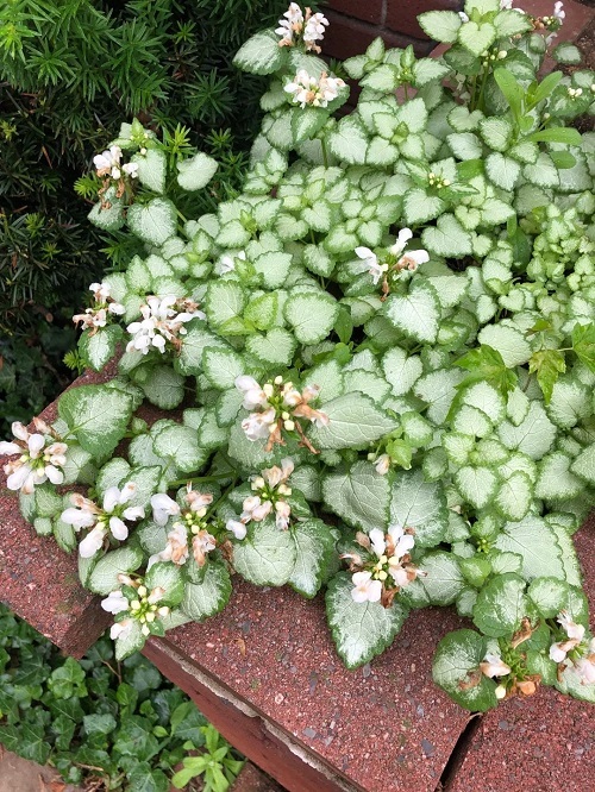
Planning a pinch grasp on the leaf with white center at <359, 623>: how wide is it (centimeters)? Answer: 4.2 centimetres
width of the flower cluster at <277, 410> (centimeters)? Answer: 4.0 centimetres
Using depth, how far is the leaf with white center at <359, 623> from the flower cluster at <277, 410> (centimeters)? Answer: 11.5 centimetres
